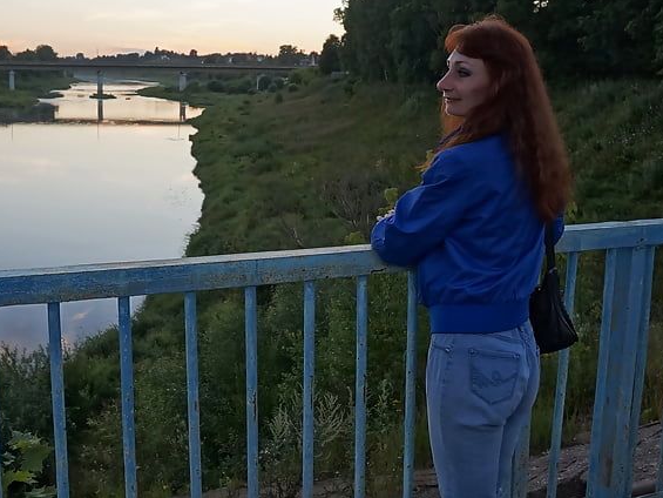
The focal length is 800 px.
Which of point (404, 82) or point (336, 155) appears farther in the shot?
point (404, 82)

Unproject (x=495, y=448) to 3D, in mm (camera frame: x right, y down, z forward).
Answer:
(430, 524, 2184)

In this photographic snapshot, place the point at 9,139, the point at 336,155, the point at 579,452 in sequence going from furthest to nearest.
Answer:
1. the point at 9,139
2. the point at 336,155
3. the point at 579,452

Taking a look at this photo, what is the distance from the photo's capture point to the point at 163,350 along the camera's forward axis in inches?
453

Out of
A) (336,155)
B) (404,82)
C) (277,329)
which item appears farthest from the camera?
(404,82)

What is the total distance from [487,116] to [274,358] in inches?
254

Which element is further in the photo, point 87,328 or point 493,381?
point 87,328

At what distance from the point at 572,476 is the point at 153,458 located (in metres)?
4.12

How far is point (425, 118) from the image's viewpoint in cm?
3301

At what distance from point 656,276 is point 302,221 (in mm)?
9425

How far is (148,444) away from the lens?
7.24 metres

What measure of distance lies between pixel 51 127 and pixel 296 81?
26103 mm

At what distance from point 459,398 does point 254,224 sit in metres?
17.7

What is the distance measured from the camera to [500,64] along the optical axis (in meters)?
2.04

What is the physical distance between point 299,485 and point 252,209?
1707 cm

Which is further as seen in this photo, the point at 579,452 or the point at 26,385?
the point at 26,385

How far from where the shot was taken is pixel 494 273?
2.05 m

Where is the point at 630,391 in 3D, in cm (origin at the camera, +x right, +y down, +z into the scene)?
(104, 50, 293)

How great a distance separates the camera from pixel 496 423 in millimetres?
2141

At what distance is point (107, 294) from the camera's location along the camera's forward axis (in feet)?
6.50

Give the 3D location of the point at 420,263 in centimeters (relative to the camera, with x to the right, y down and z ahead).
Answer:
(24, 4, 218)

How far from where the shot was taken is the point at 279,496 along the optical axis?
4.42 metres

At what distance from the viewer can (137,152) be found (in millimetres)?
44396
